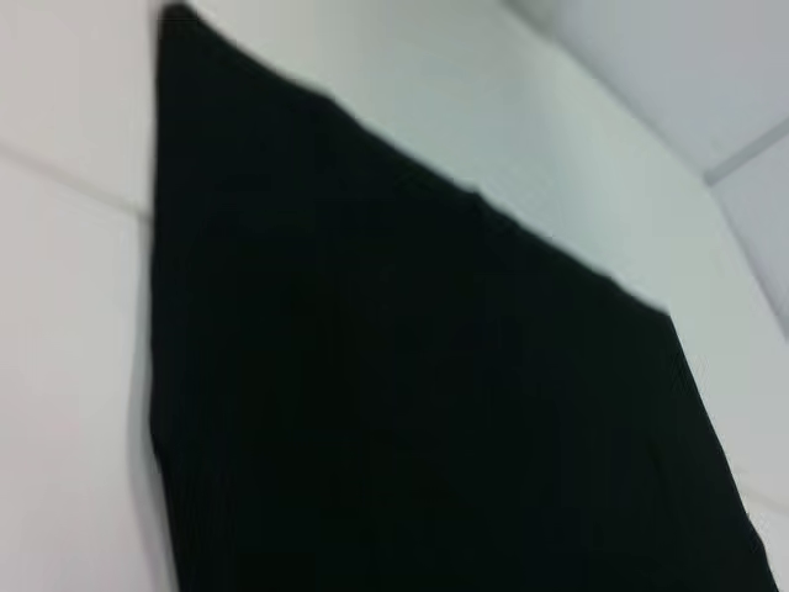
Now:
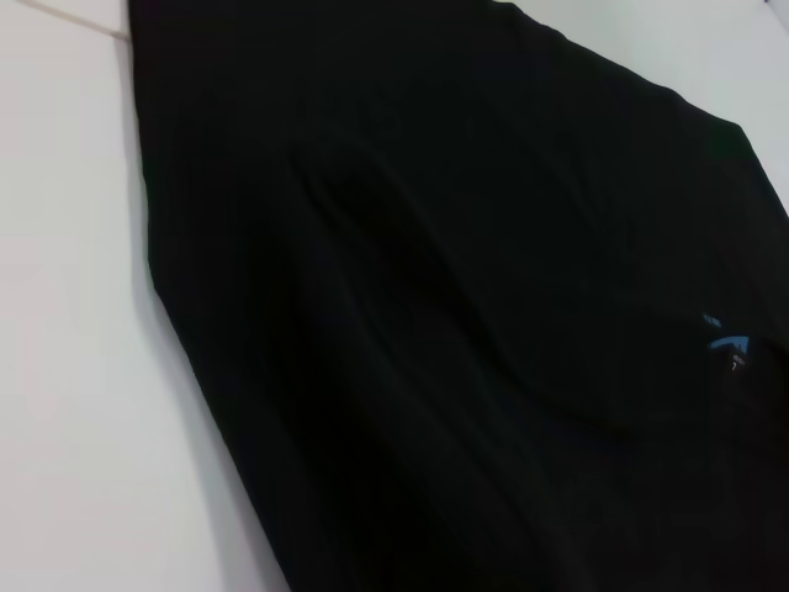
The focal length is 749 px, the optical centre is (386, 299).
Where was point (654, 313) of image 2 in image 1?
[562, 477]
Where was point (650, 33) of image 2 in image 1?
[592, 209]
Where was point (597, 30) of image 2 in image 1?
[545, 205]
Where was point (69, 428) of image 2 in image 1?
[61, 560]
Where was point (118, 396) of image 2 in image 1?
[103, 534]
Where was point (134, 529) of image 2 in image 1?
out of view
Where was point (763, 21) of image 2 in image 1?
[698, 198]
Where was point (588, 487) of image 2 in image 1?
out of view
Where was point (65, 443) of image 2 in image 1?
[57, 573]
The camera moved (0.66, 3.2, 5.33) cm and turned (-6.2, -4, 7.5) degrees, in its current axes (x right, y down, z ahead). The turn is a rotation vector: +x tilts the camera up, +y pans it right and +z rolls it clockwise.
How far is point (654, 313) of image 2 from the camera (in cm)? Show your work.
Match in image 1: (562, 477)
Lens distortion: small
Without the rotation = (562, 477) rotated by (6.2, 4, -7.5) degrees = (631, 368)
Shift in y = 368 - 313 = 55 px
Pixels from centre = 368 - 299 = 69 px
Depth = (focal length · move down - pixels from centre · move ahead) / shift = (749 · 3.2 - 69 · 5.33) / 55 = (2396.8 - 367.77) / 55 = 2029.03 / 55 = 36.9 cm
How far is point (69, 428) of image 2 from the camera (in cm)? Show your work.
Match in image 1: (61, 560)
Lens distortion: small
Without the rotation = (61, 560) rotated by (6.2, 4, -7.5) degrees = (160, 501)
Shift in x = 160 - 69 = 91 px
Pixels from centre = 160 - 386 = -226 px
Depth = (focal length · move right - pixels from centre · move ahead) / shift = (749 · 0.66 - (-226) · 5.33) / 91 = (494.34 - (-1204.58)) / 91 = 1698.92 / 91 = 18.7 cm
